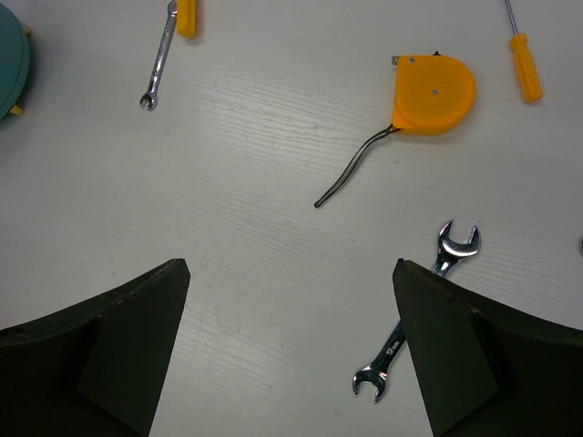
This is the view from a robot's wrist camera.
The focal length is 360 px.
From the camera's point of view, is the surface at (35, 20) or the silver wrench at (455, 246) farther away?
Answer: the surface at (35, 20)
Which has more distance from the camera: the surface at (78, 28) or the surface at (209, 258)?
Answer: the surface at (78, 28)
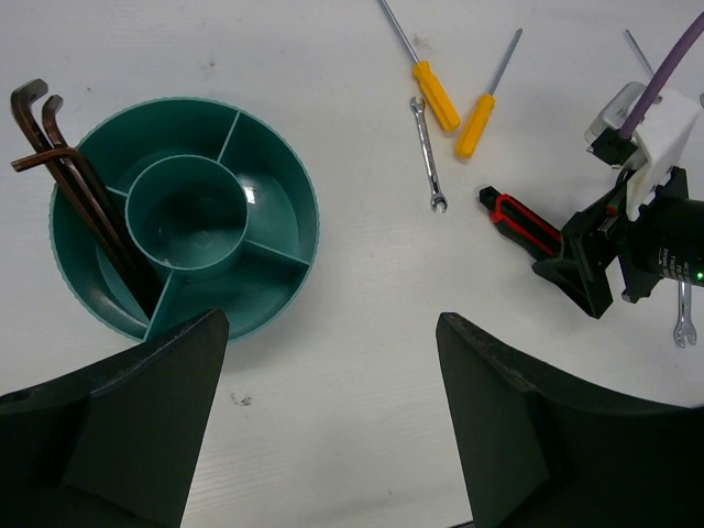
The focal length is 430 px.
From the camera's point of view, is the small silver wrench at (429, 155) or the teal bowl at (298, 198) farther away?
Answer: the small silver wrench
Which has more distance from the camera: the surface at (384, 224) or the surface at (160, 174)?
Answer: the surface at (384, 224)
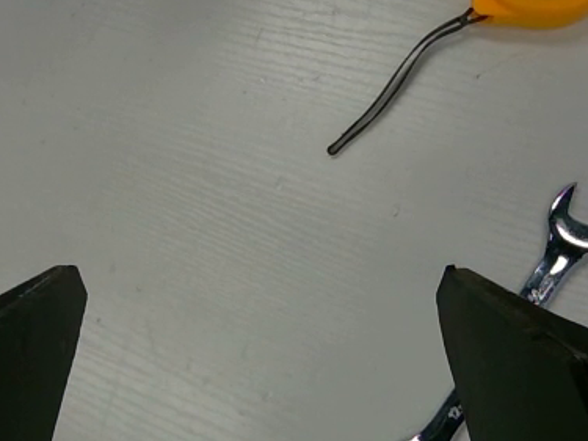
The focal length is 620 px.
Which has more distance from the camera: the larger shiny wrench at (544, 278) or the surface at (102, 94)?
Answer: the surface at (102, 94)
